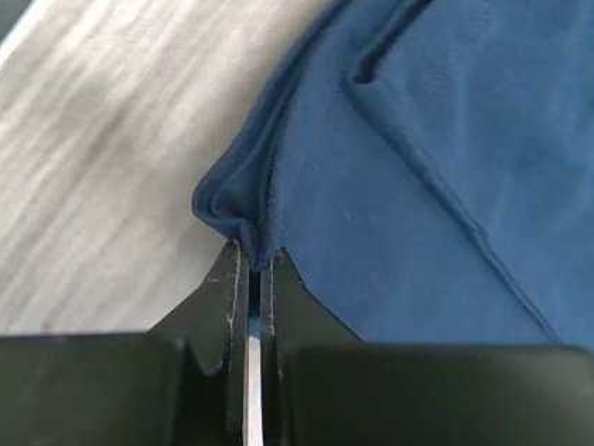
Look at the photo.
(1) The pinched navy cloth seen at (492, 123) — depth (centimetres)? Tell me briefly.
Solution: Looks like 21.1 centimetres.
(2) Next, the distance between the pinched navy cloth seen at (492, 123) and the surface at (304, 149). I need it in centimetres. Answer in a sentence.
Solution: They're about 8.5 centimetres apart.
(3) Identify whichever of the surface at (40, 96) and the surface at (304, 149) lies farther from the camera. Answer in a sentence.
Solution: The surface at (304, 149) is the more distant one.
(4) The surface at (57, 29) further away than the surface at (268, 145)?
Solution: Nope
